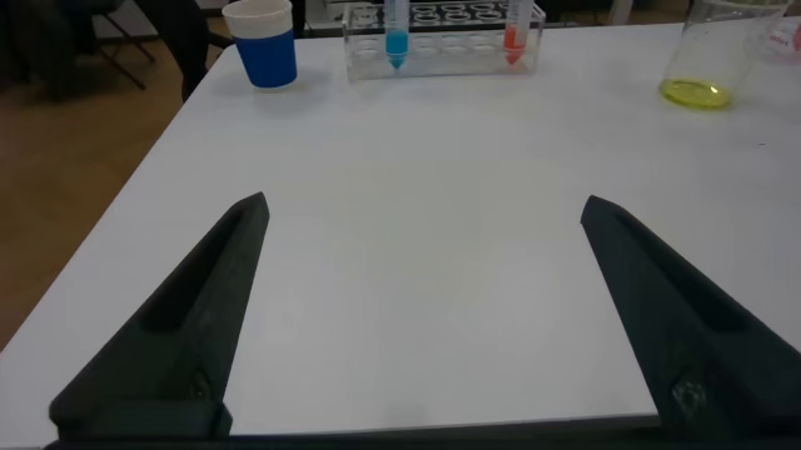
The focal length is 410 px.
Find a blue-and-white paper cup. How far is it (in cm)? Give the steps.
Location: (273, 49)
Edges: (237, 45), (293, 40)
Size in pixels = √((293 − 237)² + (45 − 40)²) = 56 px
Real size ≈ 6.4 cm
Depth = focal length × real size ÷ size in pixels = 410 × 6.4 ÷ 56 = 46.9 cm
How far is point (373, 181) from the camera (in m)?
0.36
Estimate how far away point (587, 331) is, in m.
0.25
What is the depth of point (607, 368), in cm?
23.2
